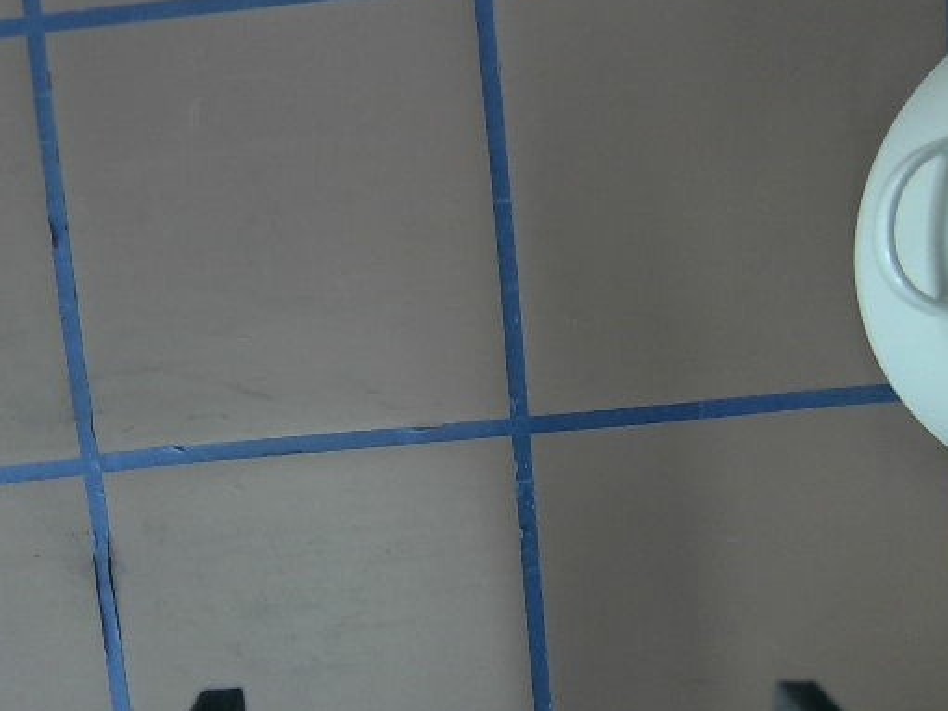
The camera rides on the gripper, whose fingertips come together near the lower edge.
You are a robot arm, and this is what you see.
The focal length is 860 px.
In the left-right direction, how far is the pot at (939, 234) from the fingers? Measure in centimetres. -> The arm's lateral step to align the jaws with the pot at (939, 234) is 19.0 centimeters right.
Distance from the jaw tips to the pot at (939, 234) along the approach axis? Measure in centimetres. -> Along the gripper's pointing direction, the pot at (939, 234) lies ahead of the fingertips by 19.5 centimeters.
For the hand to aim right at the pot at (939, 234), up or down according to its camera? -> To point right at the pot at (939, 234), the image-frame shift for the gripper is up.
